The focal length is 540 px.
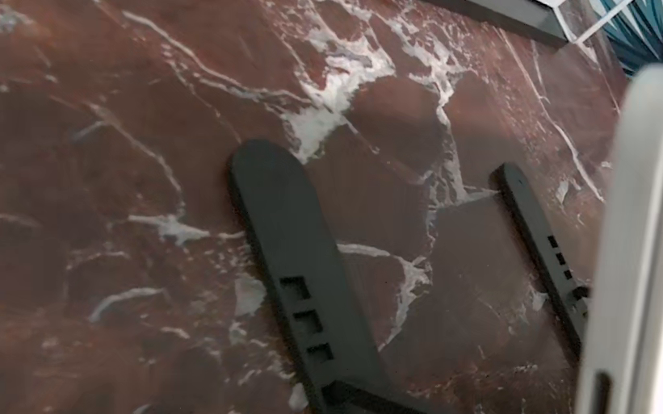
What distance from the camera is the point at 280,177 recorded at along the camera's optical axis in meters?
0.197

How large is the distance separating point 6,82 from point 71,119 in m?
0.014

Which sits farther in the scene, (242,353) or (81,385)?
(242,353)

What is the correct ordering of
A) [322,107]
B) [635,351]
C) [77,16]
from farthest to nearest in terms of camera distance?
[322,107], [77,16], [635,351]

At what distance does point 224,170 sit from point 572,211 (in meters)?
0.253

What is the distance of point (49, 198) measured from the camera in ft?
0.514

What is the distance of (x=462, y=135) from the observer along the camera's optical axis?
30.1 cm

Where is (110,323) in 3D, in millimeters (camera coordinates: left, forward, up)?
(50, 148, -28)

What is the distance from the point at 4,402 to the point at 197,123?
94mm

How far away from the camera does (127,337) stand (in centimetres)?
14.8

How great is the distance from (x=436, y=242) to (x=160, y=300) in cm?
12.1

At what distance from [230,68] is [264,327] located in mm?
91

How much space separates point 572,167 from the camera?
1.277 feet

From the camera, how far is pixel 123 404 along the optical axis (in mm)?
139

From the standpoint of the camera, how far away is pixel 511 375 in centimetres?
22.6

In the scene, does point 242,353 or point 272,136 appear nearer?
point 242,353

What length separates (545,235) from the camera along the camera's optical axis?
0.973ft

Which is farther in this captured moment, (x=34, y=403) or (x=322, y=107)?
(x=322, y=107)

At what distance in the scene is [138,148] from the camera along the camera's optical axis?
0.586ft

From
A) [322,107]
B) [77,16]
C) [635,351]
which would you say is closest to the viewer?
[635,351]

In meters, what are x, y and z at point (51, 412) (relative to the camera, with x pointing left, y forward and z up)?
(0.056, 0.131, -0.042)

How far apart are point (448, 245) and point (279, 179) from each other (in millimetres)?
86

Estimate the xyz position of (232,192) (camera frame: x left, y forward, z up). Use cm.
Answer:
(2.7, 18.7, 0.3)
